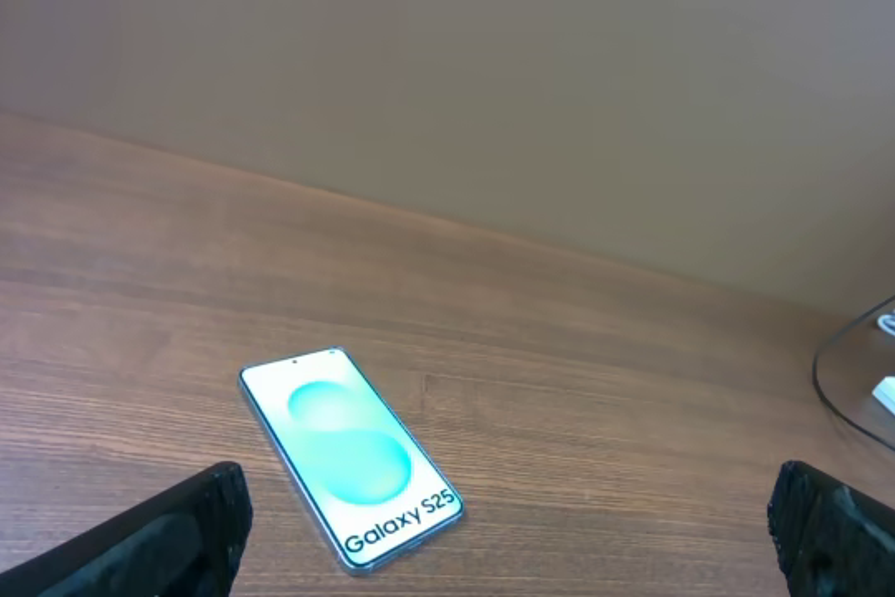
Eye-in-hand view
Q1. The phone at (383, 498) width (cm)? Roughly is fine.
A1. 7 cm.

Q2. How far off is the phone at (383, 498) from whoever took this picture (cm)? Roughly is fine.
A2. 28 cm.

